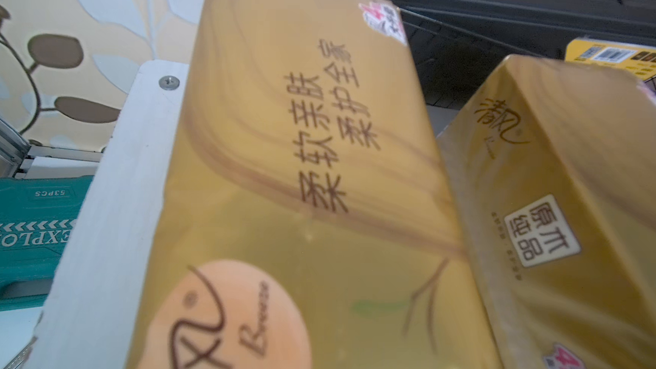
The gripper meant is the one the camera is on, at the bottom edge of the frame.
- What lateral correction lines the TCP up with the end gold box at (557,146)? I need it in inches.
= right 4.0
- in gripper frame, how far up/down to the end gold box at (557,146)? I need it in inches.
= up 2.5
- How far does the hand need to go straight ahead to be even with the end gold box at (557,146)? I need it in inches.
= 1.6
